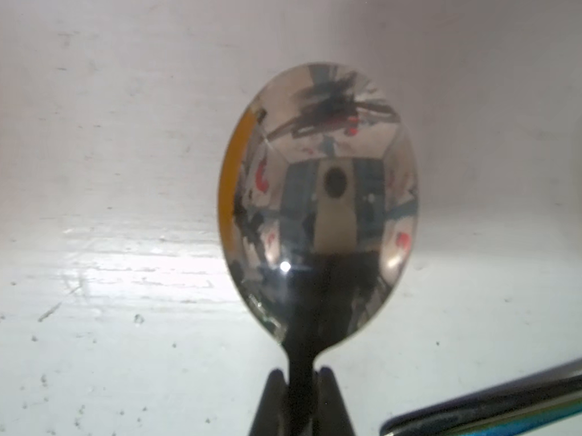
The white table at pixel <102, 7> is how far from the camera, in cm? 10.1cm
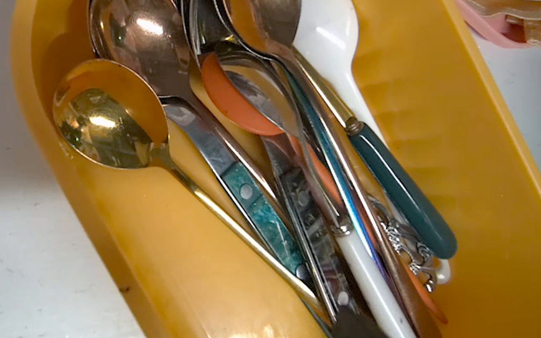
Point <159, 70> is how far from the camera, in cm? 16.7cm
